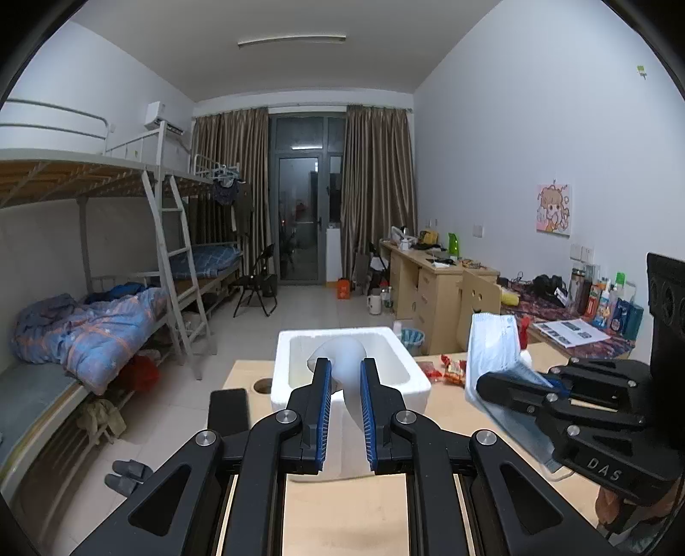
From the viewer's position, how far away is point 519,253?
1514mm

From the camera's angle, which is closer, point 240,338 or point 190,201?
point 240,338

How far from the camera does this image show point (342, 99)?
3069 mm

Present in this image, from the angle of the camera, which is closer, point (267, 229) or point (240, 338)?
point (240, 338)

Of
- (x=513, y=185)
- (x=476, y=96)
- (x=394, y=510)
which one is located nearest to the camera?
(x=394, y=510)

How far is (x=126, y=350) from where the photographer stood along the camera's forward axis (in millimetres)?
911

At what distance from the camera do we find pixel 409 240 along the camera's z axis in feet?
9.050

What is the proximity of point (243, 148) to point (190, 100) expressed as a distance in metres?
1.387

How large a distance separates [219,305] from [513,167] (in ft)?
11.152

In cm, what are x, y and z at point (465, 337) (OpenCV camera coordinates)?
(64.2, 21.4, 129.0)

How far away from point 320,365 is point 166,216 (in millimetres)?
3709

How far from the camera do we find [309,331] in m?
0.413

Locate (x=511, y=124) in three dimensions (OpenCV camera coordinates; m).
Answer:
(1.225, -1.273, 1.327)

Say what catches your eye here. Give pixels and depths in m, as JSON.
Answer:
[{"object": "pale wooden table", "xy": [343, 513], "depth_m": 0.251}, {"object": "open foam box", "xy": [395, 372], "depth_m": 0.346}]

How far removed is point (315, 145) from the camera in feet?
11.159

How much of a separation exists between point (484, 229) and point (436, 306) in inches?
33.60

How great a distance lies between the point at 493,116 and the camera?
4.939ft

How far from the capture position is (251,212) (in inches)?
132.74
